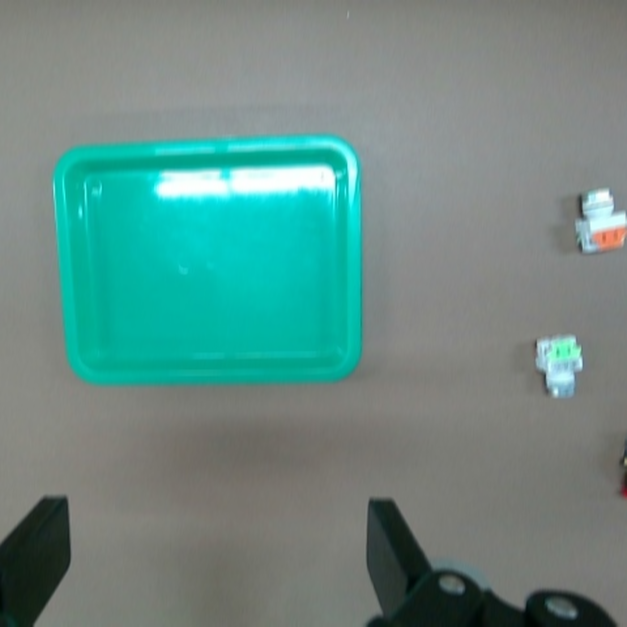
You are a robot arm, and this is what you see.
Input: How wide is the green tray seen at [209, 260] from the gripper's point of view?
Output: 33.1 centimeters.
